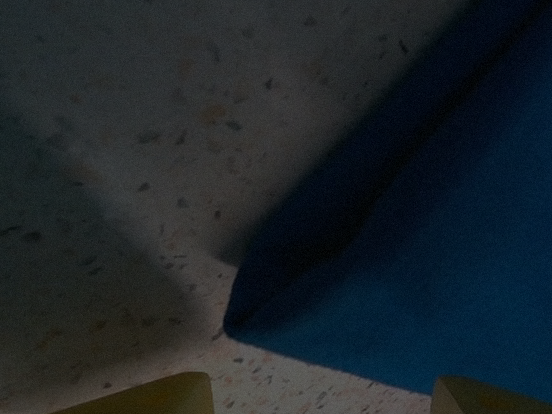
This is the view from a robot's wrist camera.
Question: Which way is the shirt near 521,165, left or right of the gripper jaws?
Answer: right

